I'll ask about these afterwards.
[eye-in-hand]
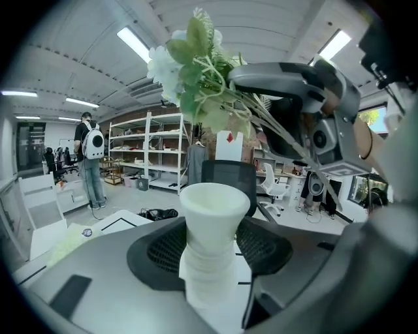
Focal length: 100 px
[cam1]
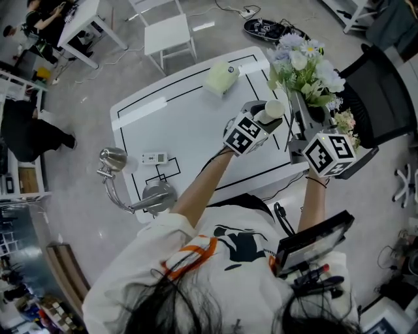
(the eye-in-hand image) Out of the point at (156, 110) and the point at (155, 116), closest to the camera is the point at (155, 116).
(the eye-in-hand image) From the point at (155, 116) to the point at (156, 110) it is 3.1 ft.
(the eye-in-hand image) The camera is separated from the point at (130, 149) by 7.4 ft.
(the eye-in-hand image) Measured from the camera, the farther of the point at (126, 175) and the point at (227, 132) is the point at (126, 175).
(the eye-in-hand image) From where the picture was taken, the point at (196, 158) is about 7.0 ft away.
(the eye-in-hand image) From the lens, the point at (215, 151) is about 8.2 ft away.
